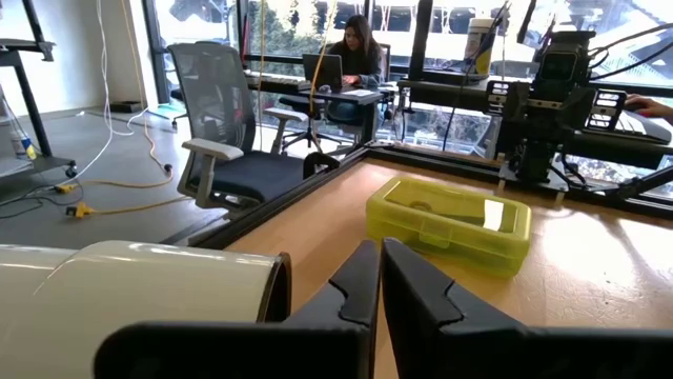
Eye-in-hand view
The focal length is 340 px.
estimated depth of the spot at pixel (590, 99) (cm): 48
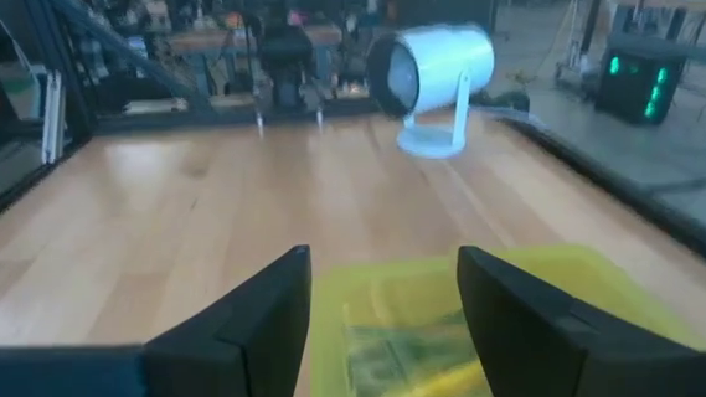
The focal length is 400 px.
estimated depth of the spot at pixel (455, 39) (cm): 53
